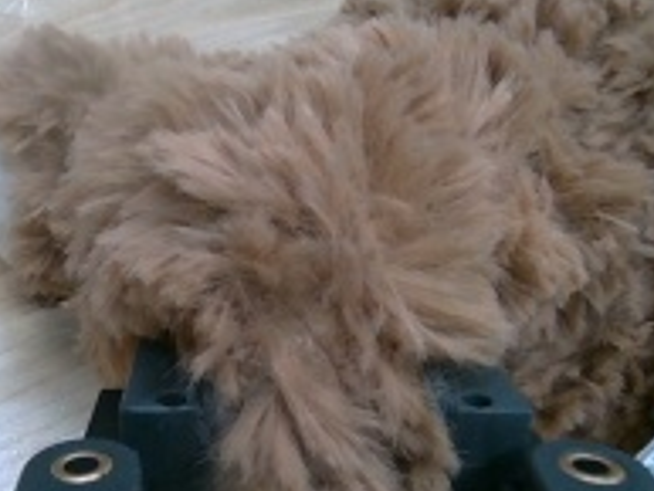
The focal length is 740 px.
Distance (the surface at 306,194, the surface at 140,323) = 2.7cm
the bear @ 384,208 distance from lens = 9.5cm
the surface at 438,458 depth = 7.9cm
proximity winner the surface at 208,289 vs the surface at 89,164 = The surface at 208,289
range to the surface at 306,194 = 9.2cm
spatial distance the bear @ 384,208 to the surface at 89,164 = 5.0cm
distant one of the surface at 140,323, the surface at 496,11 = The surface at 496,11
